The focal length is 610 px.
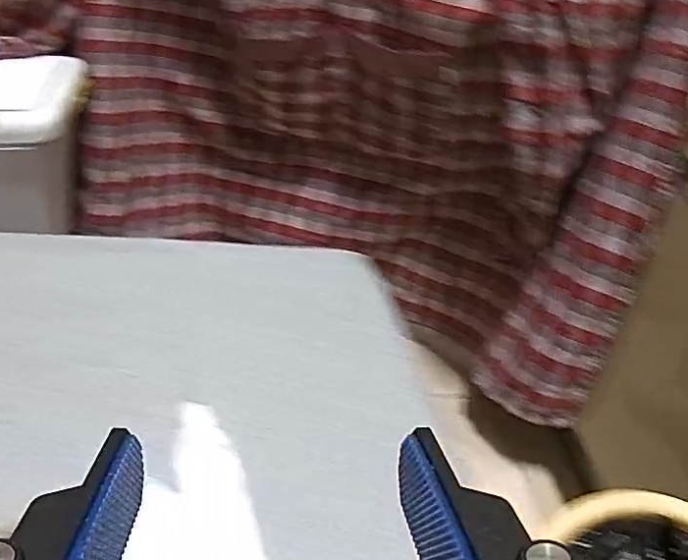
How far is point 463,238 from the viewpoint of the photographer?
0.827 meters

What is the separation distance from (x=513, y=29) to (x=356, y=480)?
1.553 feet

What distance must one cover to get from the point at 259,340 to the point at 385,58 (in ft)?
1.471

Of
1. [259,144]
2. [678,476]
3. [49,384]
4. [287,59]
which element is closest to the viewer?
[49,384]

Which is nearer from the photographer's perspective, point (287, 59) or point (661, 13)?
point (661, 13)

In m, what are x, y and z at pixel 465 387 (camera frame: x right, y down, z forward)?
(0.181, 0.157, 0.873)

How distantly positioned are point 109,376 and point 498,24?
511 mm

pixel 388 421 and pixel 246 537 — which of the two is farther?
pixel 388 421

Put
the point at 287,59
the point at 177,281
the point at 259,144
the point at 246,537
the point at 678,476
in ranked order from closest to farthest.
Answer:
the point at 246,537 < the point at 177,281 < the point at 678,476 < the point at 287,59 < the point at 259,144

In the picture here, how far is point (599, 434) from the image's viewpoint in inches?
25.98

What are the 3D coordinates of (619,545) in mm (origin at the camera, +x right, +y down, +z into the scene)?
(180, 166, 331)

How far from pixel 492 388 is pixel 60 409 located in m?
0.572

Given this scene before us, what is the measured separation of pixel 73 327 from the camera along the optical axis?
360 millimetres

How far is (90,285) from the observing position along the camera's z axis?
0.397 meters

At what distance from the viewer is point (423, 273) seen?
0.883 m

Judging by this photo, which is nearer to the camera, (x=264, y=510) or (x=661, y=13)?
(x=264, y=510)

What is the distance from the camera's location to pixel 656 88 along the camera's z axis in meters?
0.557

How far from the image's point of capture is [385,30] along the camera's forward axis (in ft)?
2.272

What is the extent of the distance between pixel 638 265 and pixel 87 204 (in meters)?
0.701

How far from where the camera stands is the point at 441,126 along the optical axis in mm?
732

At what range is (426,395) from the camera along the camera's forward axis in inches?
15.39

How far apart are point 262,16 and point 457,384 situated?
0.579 m

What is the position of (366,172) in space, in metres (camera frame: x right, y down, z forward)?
(0.033, -0.151, 0.843)
